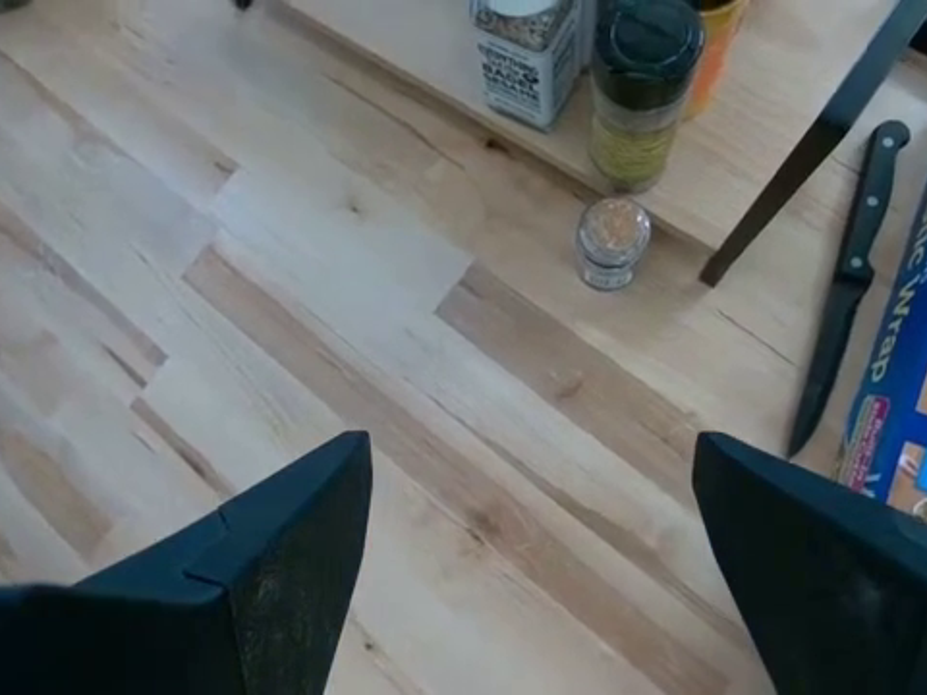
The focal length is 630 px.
How far forward of the tool tip is the small jar located at (651, 35), along the tool axis?
[a] 18.4 cm
[b] 8.8 cm
-> a
How far to the side of the end effector does the small jar located at (651, 35) lie?
[a] 6.0 cm left
[b] 6.0 cm right
-> b
